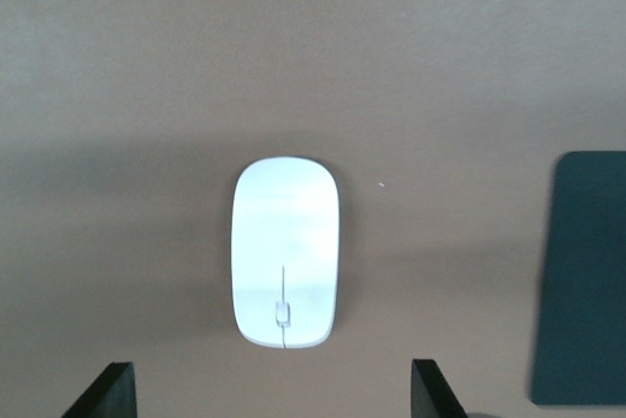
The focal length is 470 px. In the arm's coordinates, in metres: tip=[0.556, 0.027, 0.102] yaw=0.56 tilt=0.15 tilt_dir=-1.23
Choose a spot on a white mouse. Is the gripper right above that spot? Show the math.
White mouse: at (285, 196)
Spot straight below the gripper: (291, 266)
Error right in the image ≈ -0.002 m
Error up in the image ≈ 0.038 m
Image right, in the arm's axes = (cos(yaw), sin(yaw)) = (cos(0.56), sin(0.56)) = (0.847, 0.531)
Image up, in the arm's axes = (-sin(yaw), cos(yaw)) = (-0.531, 0.847)
Move = error right · image right + error up · image up = -0.002 · (0.847, 0.531) + 0.038 · (-0.531, 0.847) = (-0.022, 0.031) m
Target = tip + move = (0.556, 0.027) + (-0.022, 0.031) = (0.534, 0.058) m
Distance to move = √((-0.022)² + 0.031²) = 0.038 m
Lined up (within 0.02 m)? 0.038 ≥ 0.02, so no
